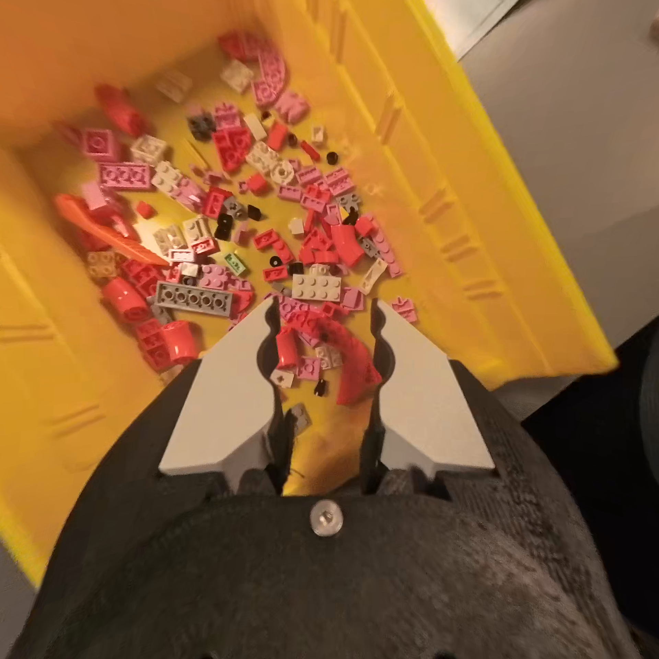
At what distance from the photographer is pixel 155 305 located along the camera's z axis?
181 millimetres

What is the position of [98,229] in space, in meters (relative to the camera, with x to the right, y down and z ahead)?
(-0.141, -0.061, 0.169)

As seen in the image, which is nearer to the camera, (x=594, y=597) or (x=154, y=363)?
(x=594, y=597)

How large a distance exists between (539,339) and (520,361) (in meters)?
0.02

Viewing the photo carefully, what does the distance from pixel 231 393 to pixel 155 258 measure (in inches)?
5.68

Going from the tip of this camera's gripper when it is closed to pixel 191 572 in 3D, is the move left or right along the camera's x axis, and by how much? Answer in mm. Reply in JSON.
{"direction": "left", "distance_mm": 22}

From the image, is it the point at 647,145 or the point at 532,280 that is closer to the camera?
the point at 532,280

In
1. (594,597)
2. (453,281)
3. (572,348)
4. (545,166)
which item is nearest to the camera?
(594,597)

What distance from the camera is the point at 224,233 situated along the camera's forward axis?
0.608ft

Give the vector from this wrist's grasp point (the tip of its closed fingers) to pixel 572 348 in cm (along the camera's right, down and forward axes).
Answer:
(9.6, 2.3, -4.3)

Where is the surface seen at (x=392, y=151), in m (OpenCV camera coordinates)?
(0.032, -0.091, 0.141)

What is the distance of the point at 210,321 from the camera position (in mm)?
189

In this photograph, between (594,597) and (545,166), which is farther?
(545,166)

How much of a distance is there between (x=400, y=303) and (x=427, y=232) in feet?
0.19

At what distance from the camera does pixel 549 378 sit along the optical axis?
20.7 centimetres

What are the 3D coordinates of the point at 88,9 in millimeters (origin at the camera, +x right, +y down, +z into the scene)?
(-126, -167, 144)

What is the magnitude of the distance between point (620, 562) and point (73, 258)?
564 millimetres

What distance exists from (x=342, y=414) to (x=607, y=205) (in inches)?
9.80

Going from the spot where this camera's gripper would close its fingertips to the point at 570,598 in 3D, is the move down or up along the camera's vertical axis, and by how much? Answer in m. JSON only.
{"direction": "down", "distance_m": 0.058}

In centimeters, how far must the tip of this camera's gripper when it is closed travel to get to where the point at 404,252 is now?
6.7

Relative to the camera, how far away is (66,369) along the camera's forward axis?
5.31 inches

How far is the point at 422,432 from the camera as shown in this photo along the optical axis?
0.229ft

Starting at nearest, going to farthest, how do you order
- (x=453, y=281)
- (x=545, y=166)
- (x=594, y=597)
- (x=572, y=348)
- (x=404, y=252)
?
1. (x=594, y=597)
2. (x=572, y=348)
3. (x=453, y=281)
4. (x=404, y=252)
5. (x=545, y=166)

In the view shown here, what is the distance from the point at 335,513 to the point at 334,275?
157mm

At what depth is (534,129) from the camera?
0.20m

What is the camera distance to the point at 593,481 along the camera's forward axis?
0.30 m

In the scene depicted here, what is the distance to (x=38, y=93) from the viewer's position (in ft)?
0.53
